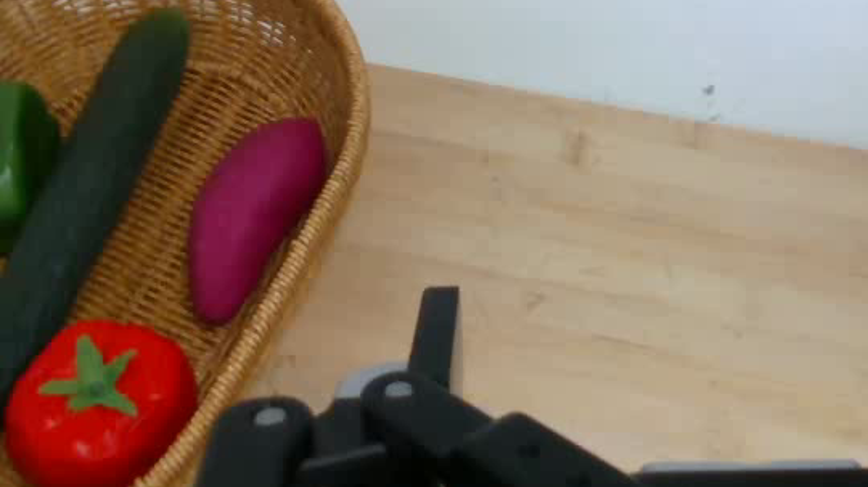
depth from camera for the tomato
Answer in metres. Round it.
Approx. 0.41 meters.

The potato width in metres? Round it.
Approx. 0.05 meters.

Give an estimate of the overall length of the potato. Answer in metres. Round it.
Approx. 0.11 meters.

